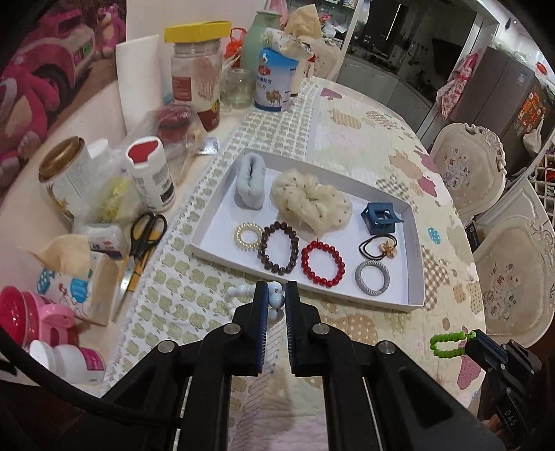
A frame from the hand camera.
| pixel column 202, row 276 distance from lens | 25.6 cm. |
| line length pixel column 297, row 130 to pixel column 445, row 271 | 45.8 cm. |
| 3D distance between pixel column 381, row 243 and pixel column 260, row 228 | 19.9 cm. |
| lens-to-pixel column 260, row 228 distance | 29.6 cm. |
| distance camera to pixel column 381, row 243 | 32.5 cm. |
